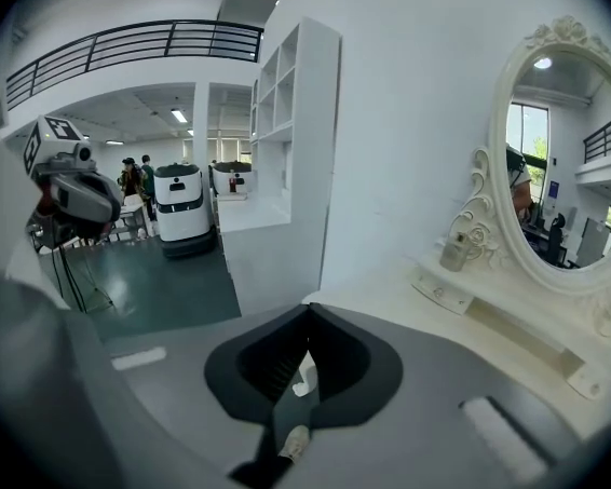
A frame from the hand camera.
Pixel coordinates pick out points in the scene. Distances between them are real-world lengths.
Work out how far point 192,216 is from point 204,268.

About 677mm, straight-line.

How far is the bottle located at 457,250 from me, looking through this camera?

Estimated at 337mm.

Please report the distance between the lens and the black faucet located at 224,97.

I can't spot any black faucet.

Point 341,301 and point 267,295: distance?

roughly 791mm

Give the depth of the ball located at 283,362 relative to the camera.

I can't tell, because I don't see any ball.

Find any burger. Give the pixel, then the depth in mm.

No burger in view, so I can't say.

